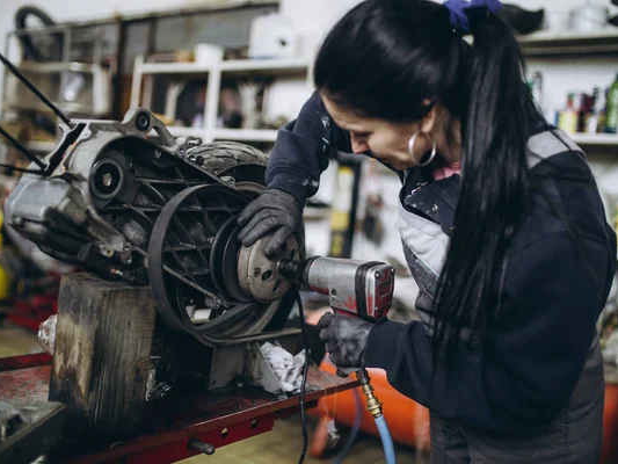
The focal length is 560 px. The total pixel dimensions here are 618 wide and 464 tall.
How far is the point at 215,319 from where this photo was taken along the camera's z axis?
120 centimetres

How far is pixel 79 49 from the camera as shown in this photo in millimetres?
5671

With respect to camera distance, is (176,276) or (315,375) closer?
(176,276)

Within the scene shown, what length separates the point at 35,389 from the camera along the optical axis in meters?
1.11

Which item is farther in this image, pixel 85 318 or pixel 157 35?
pixel 157 35

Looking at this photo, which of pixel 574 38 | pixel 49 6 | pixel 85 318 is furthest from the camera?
pixel 49 6

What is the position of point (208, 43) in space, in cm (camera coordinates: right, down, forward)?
(-82, -153, 459)

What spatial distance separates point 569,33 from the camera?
279 cm

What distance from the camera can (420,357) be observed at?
3.07 feet

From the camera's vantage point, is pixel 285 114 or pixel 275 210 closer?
pixel 275 210

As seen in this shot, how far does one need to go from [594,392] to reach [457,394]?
0.32 meters

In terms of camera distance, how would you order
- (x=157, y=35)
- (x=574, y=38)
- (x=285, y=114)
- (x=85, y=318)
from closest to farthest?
(x=85, y=318) → (x=574, y=38) → (x=285, y=114) → (x=157, y=35)

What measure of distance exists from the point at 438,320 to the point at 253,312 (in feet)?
1.69

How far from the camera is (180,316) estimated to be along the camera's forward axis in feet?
3.58

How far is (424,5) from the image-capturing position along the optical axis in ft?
2.87

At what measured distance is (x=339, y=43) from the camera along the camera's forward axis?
0.84m

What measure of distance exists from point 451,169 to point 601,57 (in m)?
2.53

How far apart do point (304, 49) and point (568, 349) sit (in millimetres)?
3516

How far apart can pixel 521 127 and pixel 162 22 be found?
15.5ft

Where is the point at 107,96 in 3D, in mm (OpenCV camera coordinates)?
(-1846, -1236, 5151)

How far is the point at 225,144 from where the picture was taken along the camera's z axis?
1.35 m

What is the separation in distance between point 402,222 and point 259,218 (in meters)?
0.29

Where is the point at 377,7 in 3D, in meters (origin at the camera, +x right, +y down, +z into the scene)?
(0.10, -0.33, 0.84)
